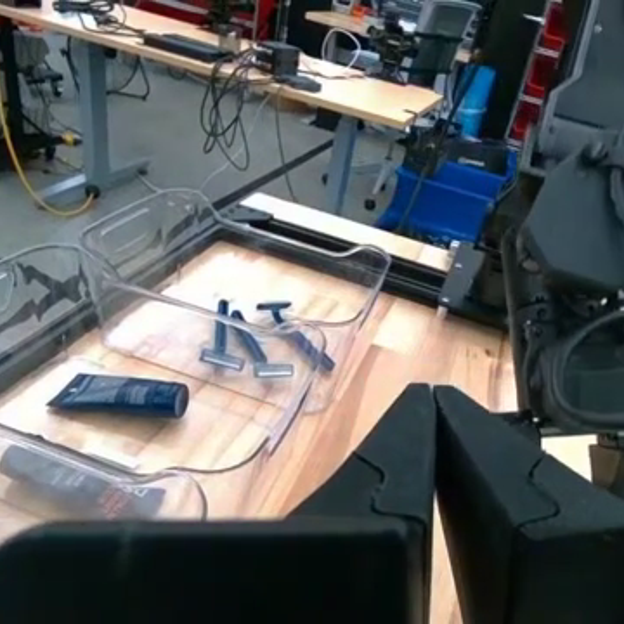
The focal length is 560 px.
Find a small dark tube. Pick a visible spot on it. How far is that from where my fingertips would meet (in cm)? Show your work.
Where the fingertips would meet: at (434, 415), depth ≈ 11.0 cm
Small dark tube: at (97, 392), depth ≈ 45.0 cm
Forward = object depth − fingertip depth = 45.0 − 11.0 = 34.0 cm
Right of the fingertips ≈ -23.9 cm
Down from the fingertips ≈ 4.2 cm
Distance = √(forward² + right² + down²) = √(34.0² + (-23.9)² + 4.2²) = 41.8 cm
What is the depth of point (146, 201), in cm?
56.5
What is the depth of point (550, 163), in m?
0.330
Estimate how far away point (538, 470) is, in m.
0.071
